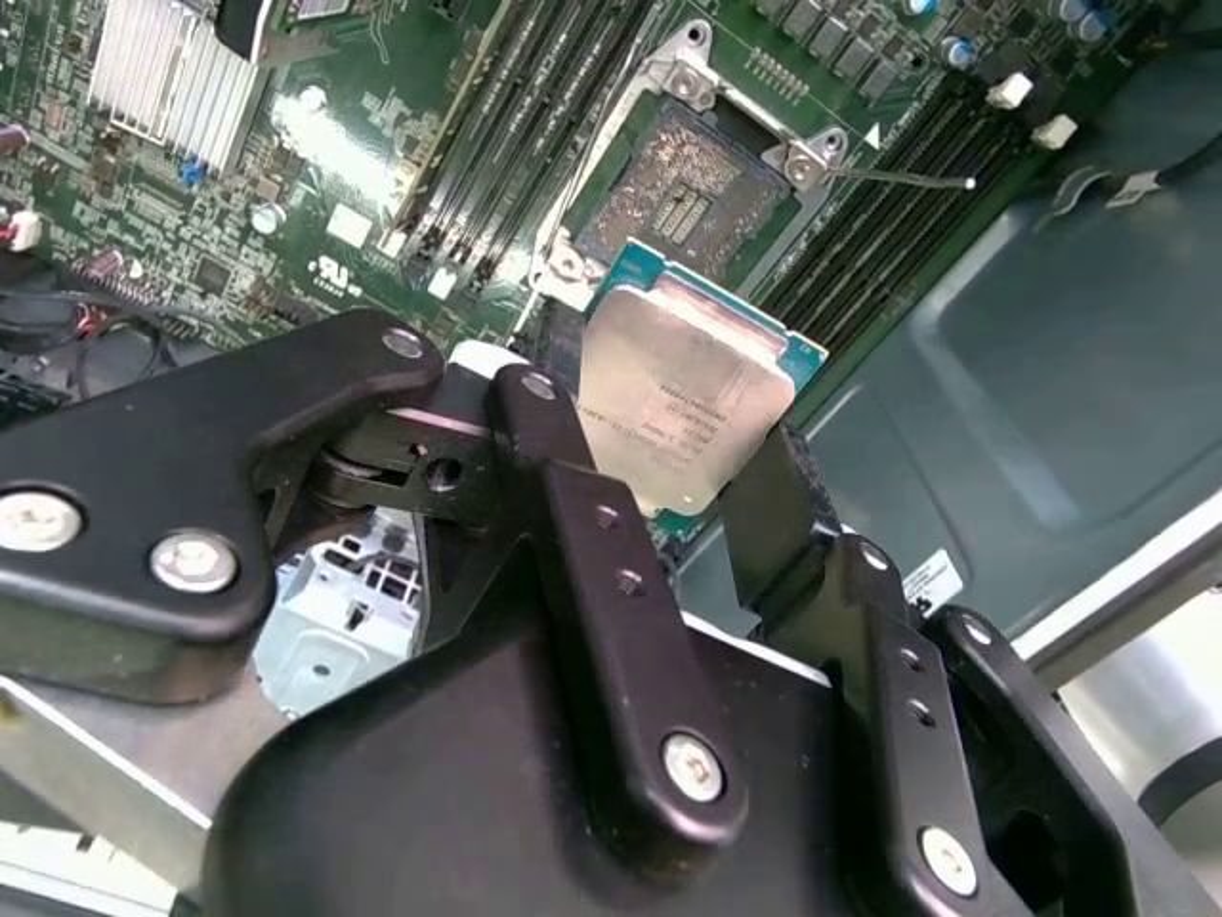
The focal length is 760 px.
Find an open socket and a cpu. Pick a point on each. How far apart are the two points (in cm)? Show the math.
Open socket: at (697, 182), depth ≈ 25.4 cm
Cpu: at (686, 405), depth ≈ 14.8 cm
Difference across the image ≈ 8.3 cm
Depth difference = 25.4 - 14.8 = 10.6 cm
Distance = √(difference across the image² + depth difference²) = √(8.3² + 10.6²) = 13.5 cm
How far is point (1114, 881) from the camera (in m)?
0.08
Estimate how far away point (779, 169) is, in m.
0.25
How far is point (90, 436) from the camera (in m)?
0.07
